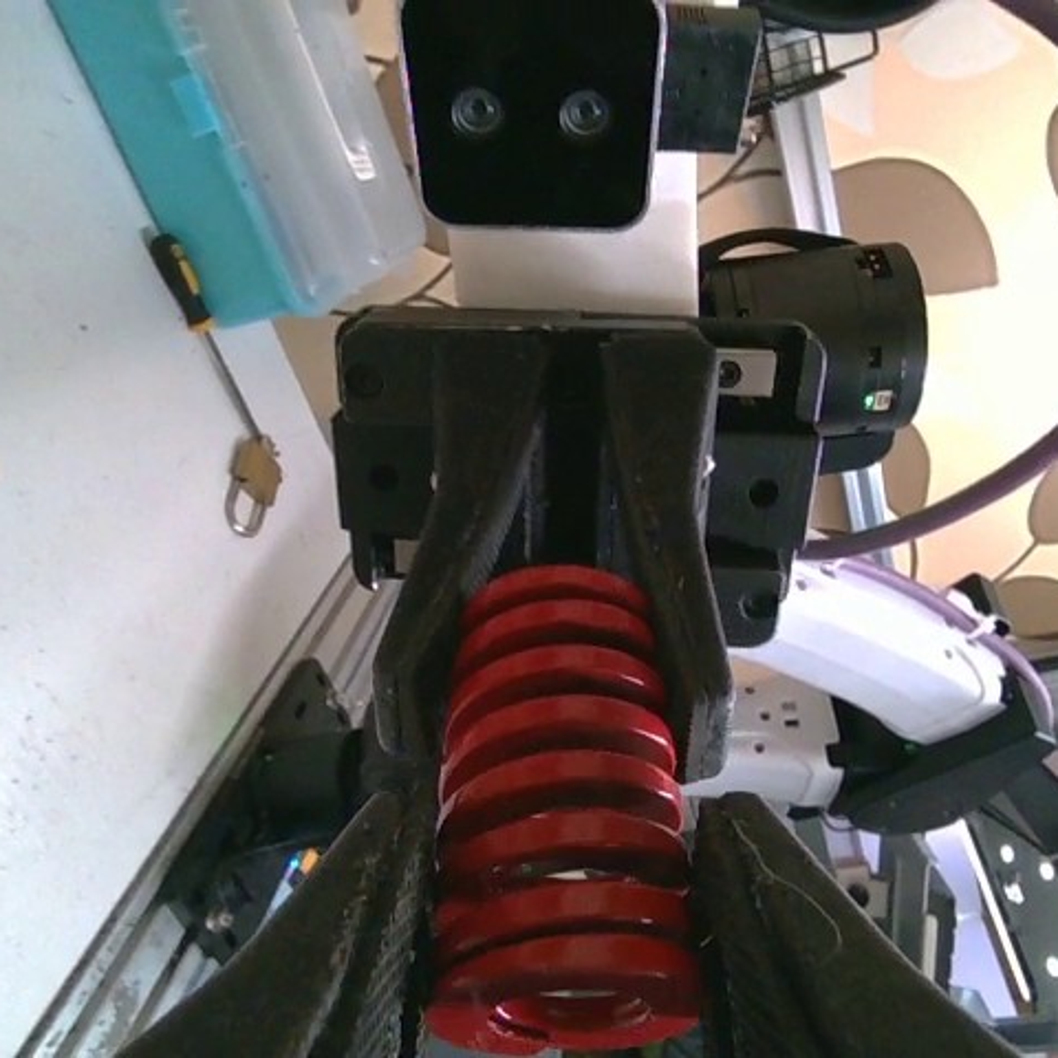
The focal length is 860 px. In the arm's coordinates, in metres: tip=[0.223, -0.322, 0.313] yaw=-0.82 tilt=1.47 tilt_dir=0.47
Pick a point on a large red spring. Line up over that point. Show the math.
Large red spring: at (565, 948)
Where the gripper would land: (577, 841)
Offset right in the picture ~ -0.009 m
Offset up in the picture ~ -0.016 m
Picture right, in the arm's axes = (cos(yaw), sin(yaw)) = (cos(-0.82), sin(-0.82)) = (0.682, -0.731)
Picture up, in the arm's axes = (-sin(yaw), cos(yaw)) = (0.731, 0.682)
Move = offset right * picture right + offset up * picture up = -0.009 * (0.682, -0.731) + (-0.016) * (0.731, 0.682) = (-0.018, -0.004) m
Target = tip + move = (0.223, -0.322) + (-0.018, -0.004) = (0.205, -0.326) m
Length of the move = sqrt((-0.018)**2 + (-0.004)**2) = 0.018 m
Lined up already (within 0.02 m)? 0.018 < 0.02, so yes
